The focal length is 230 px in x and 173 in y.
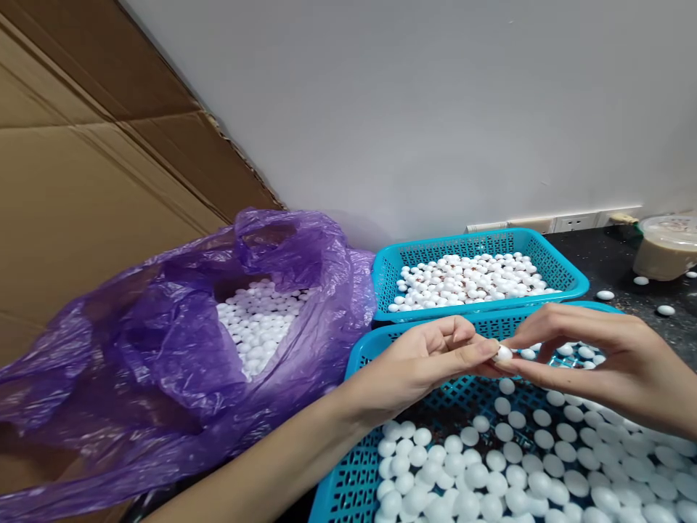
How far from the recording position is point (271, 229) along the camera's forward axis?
476mm

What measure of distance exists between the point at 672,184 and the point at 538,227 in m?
0.27

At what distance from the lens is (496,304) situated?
259 mm

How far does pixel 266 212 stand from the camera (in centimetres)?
40.7

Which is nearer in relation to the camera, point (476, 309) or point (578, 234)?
point (476, 309)

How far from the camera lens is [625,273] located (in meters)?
0.23

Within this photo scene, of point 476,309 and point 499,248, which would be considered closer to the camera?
point 476,309

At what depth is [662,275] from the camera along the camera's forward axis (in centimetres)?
19.6

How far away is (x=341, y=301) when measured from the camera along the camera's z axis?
0.25 meters

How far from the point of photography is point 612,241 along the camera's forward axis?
0.29m

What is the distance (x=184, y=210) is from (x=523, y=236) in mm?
573

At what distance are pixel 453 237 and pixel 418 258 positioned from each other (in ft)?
0.27

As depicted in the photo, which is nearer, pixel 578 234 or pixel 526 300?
pixel 526 300

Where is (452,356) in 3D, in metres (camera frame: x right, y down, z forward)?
(0.067, 0.085, 0.144)

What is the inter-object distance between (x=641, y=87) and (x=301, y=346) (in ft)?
2.40

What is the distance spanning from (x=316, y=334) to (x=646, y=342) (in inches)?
9.52

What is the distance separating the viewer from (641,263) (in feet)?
0.69

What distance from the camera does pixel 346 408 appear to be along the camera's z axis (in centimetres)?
15.4

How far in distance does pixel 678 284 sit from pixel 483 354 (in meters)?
0.36

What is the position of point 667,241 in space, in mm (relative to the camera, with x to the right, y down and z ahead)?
(365, -31, 163)

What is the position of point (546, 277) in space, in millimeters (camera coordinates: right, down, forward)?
(284, 32, 271)
